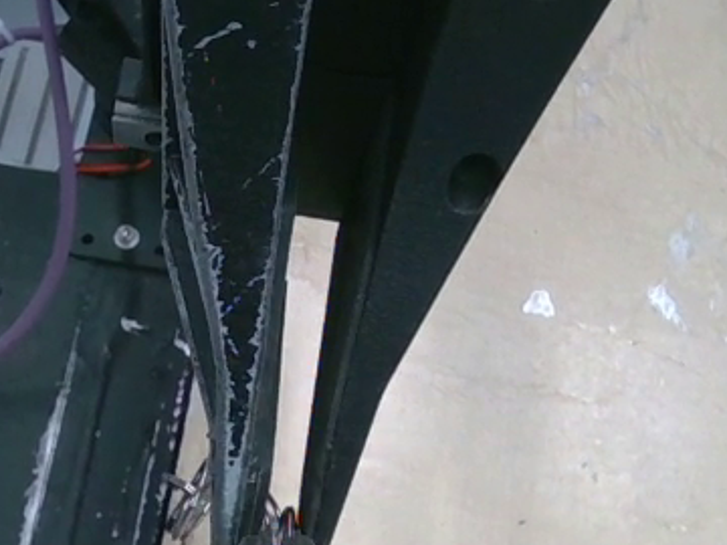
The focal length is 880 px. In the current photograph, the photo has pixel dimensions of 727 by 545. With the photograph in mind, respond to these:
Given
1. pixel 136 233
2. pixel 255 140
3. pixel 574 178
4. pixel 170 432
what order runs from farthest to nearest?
pixel 574 178
pixel 136 233
pixel 170 432
pixel 255 140

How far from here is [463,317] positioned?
0.49m

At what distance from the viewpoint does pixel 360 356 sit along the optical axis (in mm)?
146

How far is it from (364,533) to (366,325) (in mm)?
315

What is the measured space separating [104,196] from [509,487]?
0.27m

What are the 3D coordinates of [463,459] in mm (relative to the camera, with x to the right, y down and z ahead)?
(51, 98, 456)

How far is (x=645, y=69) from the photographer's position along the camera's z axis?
56.3cm

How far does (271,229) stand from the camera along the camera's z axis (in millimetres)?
133

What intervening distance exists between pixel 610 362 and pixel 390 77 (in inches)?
14.77

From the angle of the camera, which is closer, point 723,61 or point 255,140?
point 255,140

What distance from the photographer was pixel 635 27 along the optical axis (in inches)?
22.62

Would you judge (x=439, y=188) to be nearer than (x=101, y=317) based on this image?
Yes

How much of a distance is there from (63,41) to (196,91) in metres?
0.33

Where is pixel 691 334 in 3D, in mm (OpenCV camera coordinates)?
(180, 35, 500)

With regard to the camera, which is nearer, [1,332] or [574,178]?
[1,332]

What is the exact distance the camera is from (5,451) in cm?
42.2

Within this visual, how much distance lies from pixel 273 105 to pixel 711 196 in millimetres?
464

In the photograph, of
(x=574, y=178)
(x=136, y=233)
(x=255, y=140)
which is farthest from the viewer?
(x=574, y=178)

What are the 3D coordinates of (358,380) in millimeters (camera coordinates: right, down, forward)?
(-1, 18, 147)

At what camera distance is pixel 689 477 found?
18.41 inches

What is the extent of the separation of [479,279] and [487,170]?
14.21 inches

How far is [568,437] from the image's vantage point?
468mm

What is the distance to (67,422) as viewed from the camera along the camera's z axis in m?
0.43
